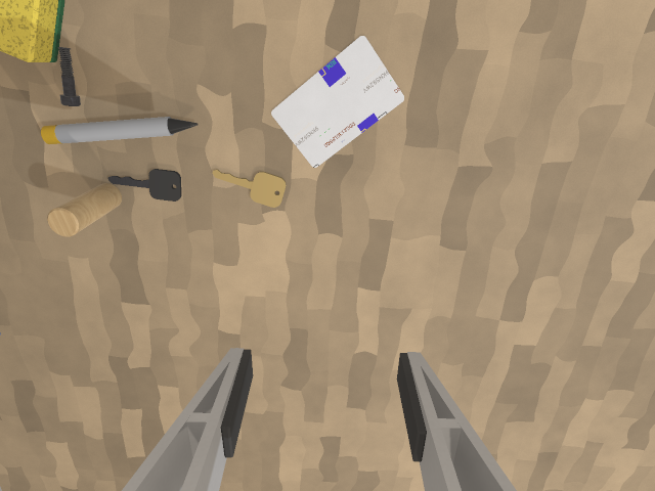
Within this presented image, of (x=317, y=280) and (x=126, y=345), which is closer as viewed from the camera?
(x=317, y=280)

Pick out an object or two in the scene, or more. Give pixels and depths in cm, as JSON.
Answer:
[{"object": "cylinder", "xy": [84, 210], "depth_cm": 28.4}, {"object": "bolt", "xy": [68, 80], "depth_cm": 28.8}, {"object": "marker", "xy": [114, 130], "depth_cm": 29.8}, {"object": "card", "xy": [339, 102], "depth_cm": 29.9}, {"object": "key", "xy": [259, 186], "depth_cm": 32.4}]

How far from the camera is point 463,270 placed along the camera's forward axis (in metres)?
0.35

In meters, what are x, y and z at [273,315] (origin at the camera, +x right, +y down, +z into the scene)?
(-0.050, 0.065, 0.378)

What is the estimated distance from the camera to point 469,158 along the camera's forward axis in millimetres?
315

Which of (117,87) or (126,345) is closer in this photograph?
(117,87)

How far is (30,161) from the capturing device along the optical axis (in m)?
0.32

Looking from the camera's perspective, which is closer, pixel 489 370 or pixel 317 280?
pixel 317 280

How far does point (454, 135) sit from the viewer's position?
1.011 ft

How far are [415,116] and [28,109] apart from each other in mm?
292

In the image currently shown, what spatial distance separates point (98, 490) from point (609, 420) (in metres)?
0.58

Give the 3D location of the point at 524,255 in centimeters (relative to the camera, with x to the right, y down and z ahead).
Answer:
(16.9, 0.8, 34.8)

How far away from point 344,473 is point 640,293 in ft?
1.16

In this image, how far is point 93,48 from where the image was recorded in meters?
0.29

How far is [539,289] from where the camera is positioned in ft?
1.19

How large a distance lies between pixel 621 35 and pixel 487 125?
102 millimetres

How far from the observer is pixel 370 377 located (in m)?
0.41

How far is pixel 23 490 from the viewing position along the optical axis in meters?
0.49
